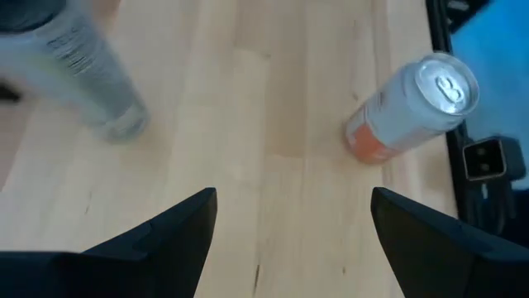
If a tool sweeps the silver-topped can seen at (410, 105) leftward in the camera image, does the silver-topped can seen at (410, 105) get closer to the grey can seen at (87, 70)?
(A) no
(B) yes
B
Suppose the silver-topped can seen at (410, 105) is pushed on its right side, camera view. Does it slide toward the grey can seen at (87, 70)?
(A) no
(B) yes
B
